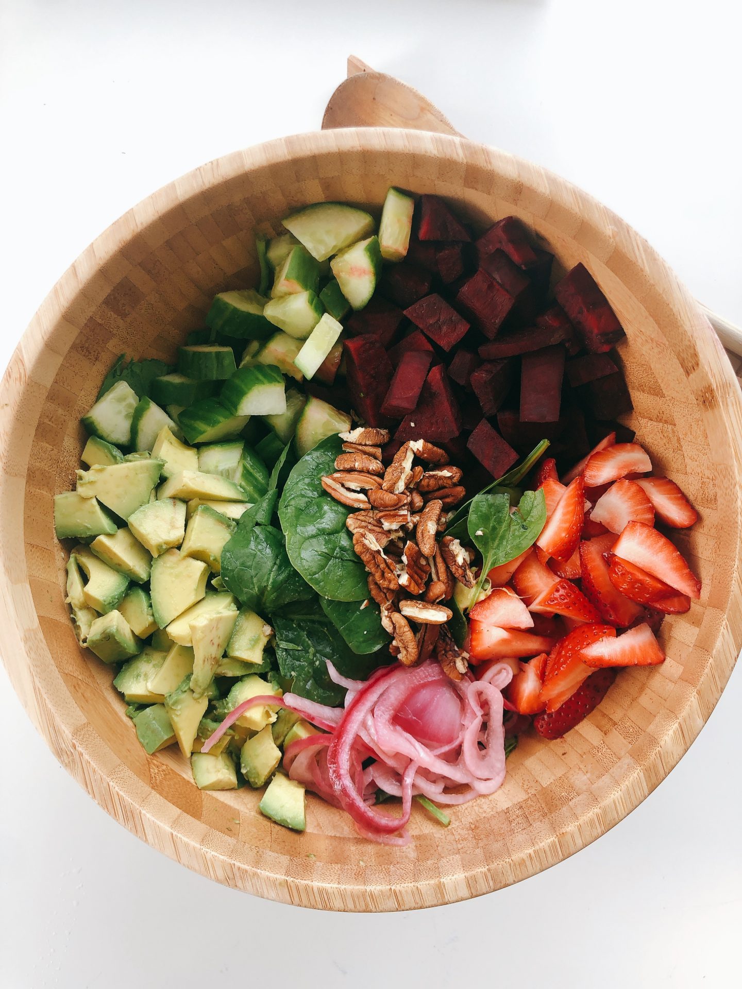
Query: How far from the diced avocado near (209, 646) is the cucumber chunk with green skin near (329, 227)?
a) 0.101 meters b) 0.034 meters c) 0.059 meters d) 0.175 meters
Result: d)
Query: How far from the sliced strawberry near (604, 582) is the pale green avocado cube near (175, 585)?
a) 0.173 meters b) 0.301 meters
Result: a)
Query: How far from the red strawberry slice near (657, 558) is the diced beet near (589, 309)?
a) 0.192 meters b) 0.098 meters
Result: b)
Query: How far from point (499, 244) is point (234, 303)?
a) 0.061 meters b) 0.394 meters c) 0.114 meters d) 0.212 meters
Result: c)
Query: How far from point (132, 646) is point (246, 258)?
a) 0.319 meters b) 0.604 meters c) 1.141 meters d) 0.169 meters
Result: d)
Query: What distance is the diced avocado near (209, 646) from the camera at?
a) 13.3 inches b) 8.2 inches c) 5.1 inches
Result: a)
